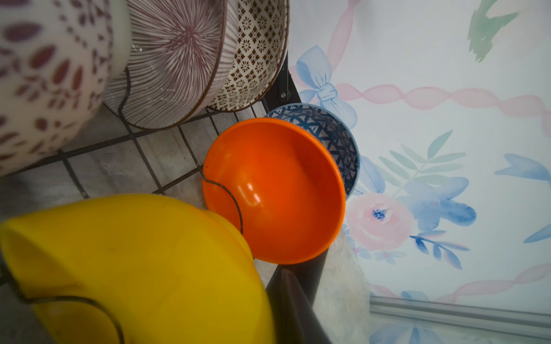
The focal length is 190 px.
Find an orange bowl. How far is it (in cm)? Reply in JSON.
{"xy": [268, 160], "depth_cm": 15.8}
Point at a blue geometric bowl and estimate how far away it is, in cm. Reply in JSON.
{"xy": [308, 116], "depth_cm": 19.2}
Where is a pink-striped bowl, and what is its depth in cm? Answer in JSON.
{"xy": [184, 32], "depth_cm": 14.0}
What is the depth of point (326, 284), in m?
0.326
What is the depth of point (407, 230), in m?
0.384
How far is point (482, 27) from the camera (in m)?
0.228
